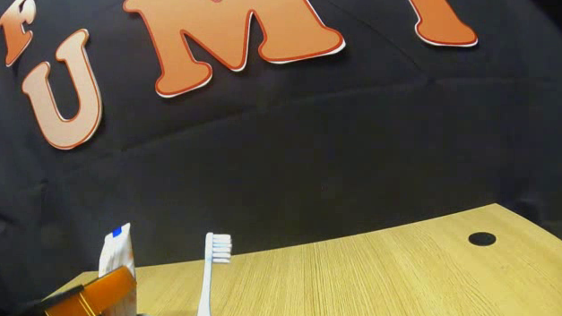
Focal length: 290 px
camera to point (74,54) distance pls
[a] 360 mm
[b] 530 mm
b
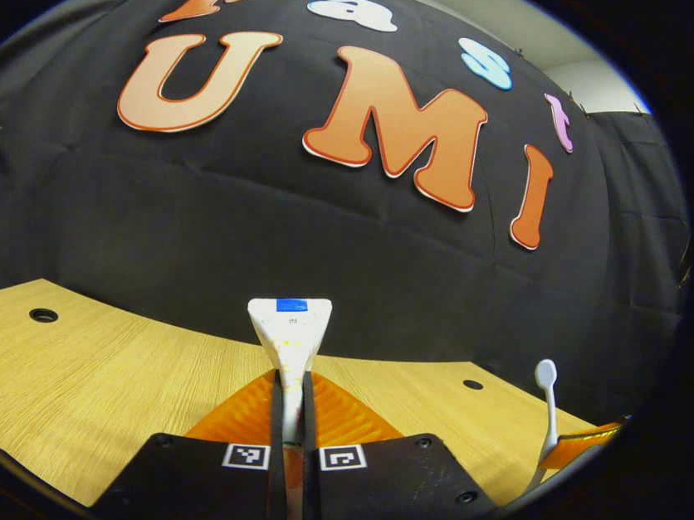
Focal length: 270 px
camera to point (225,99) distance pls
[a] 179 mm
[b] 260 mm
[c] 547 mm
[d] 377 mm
d
